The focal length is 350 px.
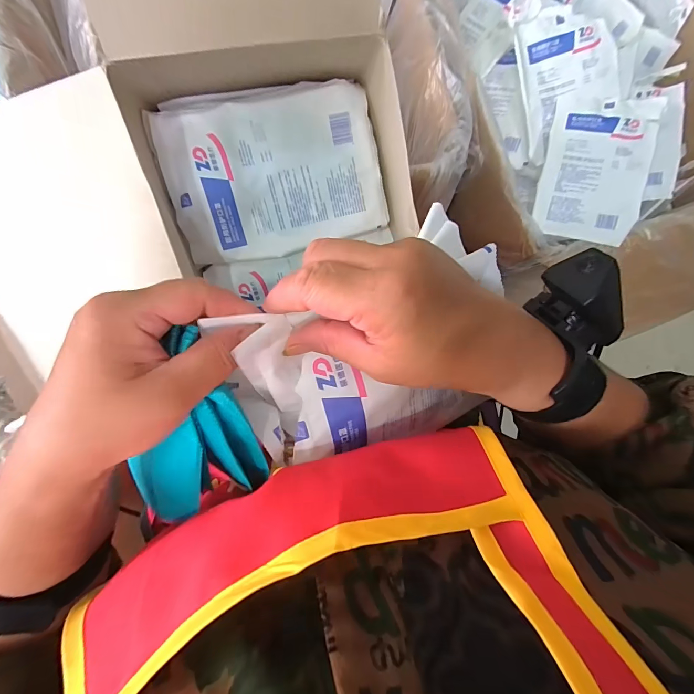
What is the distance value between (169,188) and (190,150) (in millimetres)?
36

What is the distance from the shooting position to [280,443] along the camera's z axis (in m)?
0.210

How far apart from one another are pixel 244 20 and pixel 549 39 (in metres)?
0.466

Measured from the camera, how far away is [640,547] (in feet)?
0.526

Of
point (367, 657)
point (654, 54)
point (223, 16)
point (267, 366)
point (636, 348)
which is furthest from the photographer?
point (636, 348)

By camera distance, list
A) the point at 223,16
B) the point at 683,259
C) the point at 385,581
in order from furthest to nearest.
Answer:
the point at 683,259 > the point at 223,16 > the point at 385,581

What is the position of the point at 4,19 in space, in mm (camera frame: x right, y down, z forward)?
(-407, -389, 417)

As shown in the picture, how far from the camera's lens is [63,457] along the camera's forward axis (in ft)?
0.507

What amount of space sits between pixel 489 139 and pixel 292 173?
0.309 metres

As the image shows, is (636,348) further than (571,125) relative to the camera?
Yes

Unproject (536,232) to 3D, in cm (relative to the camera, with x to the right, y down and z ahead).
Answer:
(24.7, -14.9, 45.7)

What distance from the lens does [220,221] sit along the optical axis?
320mm

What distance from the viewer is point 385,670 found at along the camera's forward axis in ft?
0.405

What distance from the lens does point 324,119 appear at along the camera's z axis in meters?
0.317

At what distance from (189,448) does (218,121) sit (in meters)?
0.274

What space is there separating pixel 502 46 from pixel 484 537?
0.675 meters

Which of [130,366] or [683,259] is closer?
[130,366]

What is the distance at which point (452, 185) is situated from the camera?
0.480 metres

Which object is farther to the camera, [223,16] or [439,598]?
[223,16]

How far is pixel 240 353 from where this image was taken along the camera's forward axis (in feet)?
0.619

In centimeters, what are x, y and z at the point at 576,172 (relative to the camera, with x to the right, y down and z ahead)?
(31.2, -23.6, 47.7)

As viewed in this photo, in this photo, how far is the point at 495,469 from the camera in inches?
6.78

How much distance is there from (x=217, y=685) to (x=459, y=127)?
566 millimetres
